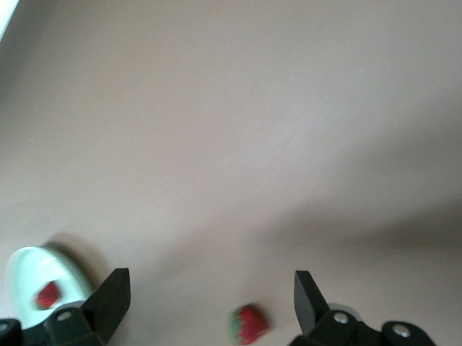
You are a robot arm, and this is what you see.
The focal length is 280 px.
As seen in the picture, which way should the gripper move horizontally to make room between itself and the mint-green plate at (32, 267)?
Right

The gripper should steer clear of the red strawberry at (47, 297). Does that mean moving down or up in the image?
Up

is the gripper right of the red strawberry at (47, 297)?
Yes

